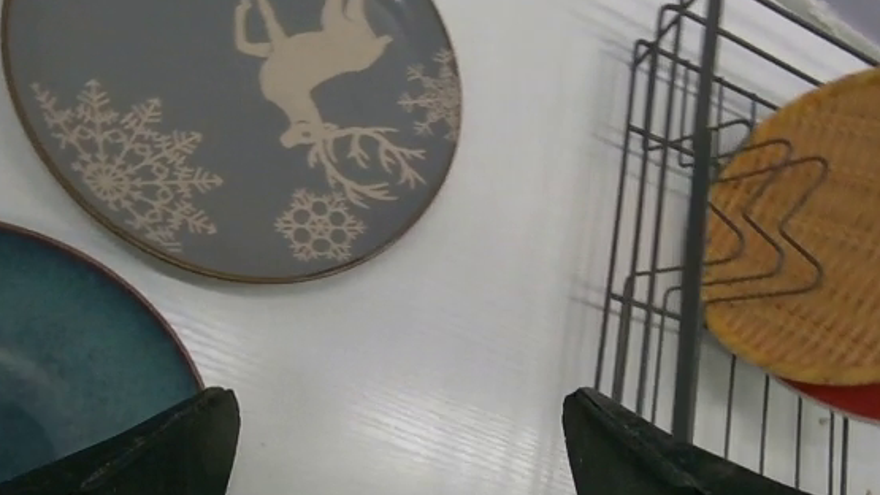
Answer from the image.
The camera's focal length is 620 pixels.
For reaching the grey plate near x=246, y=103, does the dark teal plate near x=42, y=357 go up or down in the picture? up
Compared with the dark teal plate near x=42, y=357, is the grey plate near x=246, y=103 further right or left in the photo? right
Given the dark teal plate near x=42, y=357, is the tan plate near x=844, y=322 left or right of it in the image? right
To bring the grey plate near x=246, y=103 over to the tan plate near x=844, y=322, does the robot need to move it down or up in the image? down
